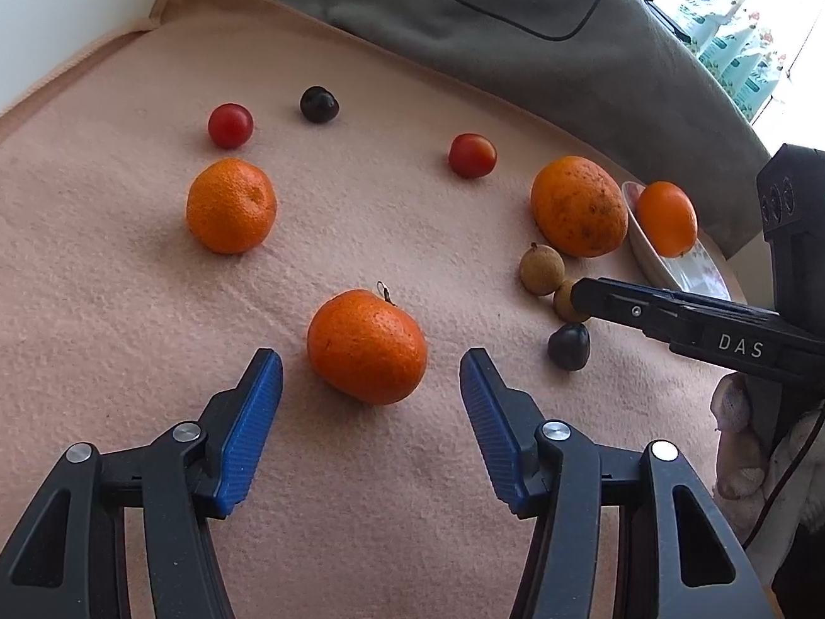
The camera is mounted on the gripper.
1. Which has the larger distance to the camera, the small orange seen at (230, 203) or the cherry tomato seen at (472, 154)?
The cherry tomato
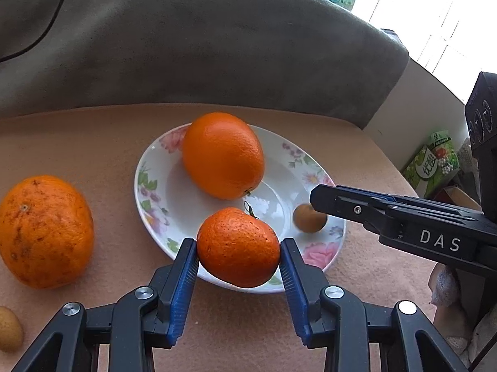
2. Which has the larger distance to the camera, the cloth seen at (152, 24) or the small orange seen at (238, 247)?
The cloth
